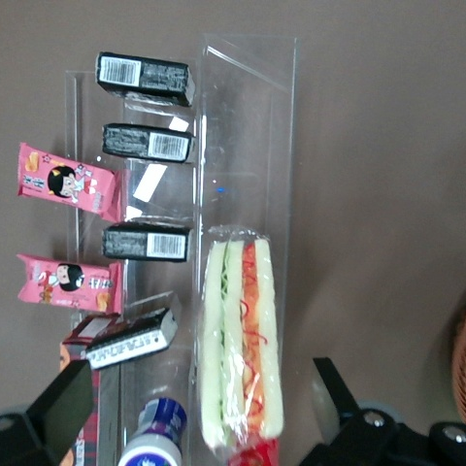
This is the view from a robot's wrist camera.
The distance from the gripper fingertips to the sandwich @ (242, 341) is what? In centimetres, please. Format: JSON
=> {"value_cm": 10.5}
